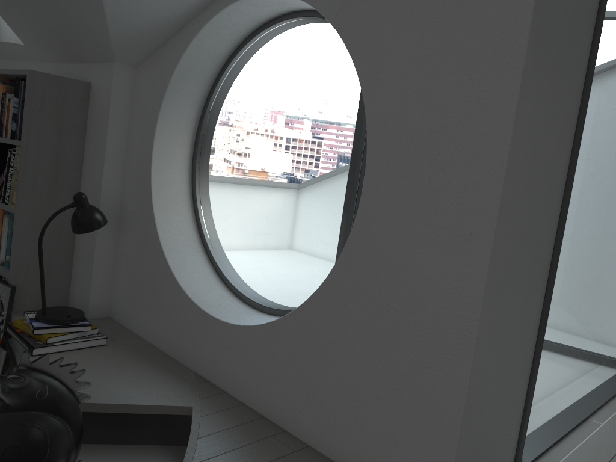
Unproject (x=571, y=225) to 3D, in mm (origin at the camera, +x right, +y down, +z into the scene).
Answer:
(11630, 454, 23563)

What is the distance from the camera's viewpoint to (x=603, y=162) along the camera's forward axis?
2304 centimetres

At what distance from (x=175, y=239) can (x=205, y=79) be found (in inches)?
35.0

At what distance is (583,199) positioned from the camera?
23.4 m

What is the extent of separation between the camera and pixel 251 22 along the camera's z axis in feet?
8.74

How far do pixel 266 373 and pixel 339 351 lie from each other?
425 mm

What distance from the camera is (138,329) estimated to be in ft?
9.67

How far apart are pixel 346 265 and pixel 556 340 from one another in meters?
24.1

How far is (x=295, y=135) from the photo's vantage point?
3162cm

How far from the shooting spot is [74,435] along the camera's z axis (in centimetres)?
164

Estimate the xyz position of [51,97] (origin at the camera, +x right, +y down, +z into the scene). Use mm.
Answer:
(-1444, -660, 3002)

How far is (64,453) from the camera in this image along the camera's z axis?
159 centimetres

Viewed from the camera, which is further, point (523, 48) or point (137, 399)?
point (137, 399)

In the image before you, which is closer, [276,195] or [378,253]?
[378,253]

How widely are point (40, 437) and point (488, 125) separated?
1.60 metres

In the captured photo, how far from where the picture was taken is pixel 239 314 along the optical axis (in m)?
2.56

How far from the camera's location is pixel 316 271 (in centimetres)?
2150

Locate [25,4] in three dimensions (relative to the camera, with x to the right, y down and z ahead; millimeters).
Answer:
(-1540, -1148, 2907)

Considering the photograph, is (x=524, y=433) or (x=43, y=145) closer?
(x=524, y=433)

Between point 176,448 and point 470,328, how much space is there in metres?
1.35

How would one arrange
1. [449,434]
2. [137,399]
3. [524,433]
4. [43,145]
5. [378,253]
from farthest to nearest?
[43,145] > [137,399] > [524,433] > [378,253] > [449,434]

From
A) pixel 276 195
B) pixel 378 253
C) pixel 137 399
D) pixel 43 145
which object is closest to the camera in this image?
pixel 378 253

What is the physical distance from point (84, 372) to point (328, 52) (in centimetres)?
3118
